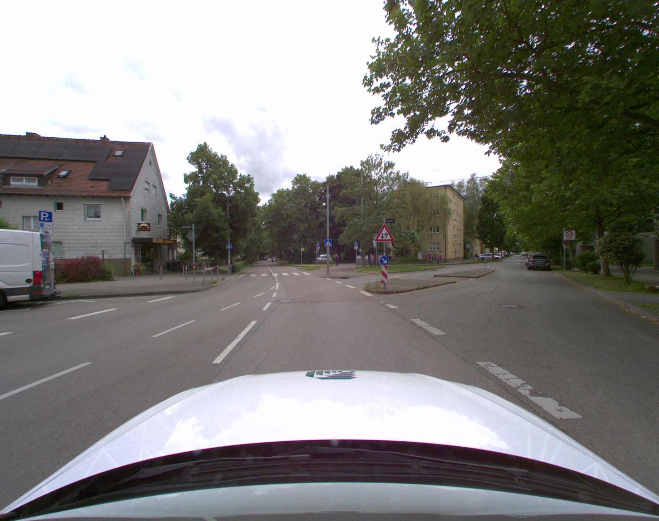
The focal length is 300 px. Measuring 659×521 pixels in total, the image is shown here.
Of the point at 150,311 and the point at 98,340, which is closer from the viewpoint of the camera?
the point at 98,340

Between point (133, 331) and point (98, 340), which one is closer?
point (98, 340)

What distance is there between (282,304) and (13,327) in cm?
663

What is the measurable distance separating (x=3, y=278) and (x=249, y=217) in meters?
21.8

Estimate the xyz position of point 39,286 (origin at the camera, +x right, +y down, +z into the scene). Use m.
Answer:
(-9.37, 0.83, 9.69)

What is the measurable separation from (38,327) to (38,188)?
74.4 feet

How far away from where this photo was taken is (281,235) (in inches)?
2564

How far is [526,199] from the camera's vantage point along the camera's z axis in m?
17.8

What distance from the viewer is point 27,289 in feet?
31.3

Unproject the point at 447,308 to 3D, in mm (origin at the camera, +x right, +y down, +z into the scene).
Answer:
(3349, 1330, 8682)

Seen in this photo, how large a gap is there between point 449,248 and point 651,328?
48249 millimetres

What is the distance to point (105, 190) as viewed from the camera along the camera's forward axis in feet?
76.7

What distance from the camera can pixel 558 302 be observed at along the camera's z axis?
9.64 metres

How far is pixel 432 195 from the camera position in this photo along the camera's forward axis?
45.5m

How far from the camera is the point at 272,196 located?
65559 mm

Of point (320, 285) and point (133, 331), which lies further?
point (320, 285)

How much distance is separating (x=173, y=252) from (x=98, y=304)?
1573 inches

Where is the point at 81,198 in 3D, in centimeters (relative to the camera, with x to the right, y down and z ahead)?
(-1907, -469, 2302)

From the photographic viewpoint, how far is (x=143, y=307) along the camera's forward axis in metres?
9.86

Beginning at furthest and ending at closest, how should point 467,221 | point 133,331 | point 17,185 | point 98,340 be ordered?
point 467,221
point 17,185
point 133,331
point 98,340

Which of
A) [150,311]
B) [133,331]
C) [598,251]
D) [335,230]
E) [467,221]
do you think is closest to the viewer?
[133,331]

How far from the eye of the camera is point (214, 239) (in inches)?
1115

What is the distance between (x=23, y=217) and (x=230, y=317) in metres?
25.5
